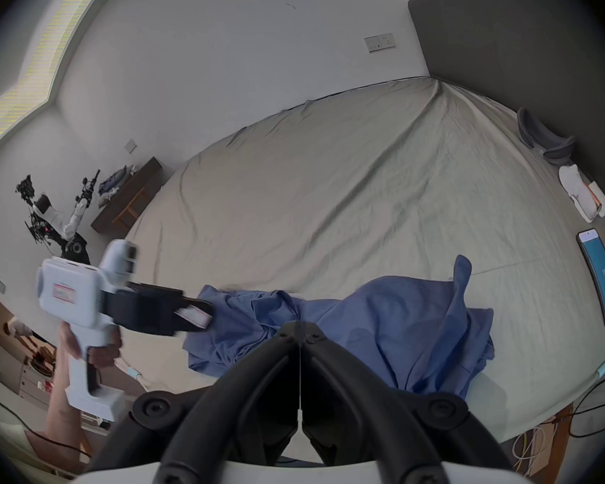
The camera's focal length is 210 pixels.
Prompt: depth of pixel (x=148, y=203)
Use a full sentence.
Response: In this image, the depth of pixel (x=148, y=203) is roughly 155.7 cm.

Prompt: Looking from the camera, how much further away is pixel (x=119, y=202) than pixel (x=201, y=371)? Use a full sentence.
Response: Pixel (x=119, y=202) is farther from the camera than pixel (x=201, y=371) by 93.0 cm.

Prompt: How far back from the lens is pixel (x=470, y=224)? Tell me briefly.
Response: The image puts pixel (x=470, y=224) at a depth of 24.7 cm.

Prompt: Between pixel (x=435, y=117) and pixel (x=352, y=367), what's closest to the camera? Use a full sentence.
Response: Of pixel (x=435, y=117) and pixel (x=352, y=367), the lower depth value goes to pixel (x=352, y=367).

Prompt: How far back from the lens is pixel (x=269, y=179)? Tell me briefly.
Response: The image puts pixel (x=269, y=179) at a depth of 58.1 cm.

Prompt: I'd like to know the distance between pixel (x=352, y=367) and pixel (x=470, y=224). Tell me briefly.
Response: Pixel (x=352, y=367) and pixel (x=470, y=224) are 30.7 cm apart.

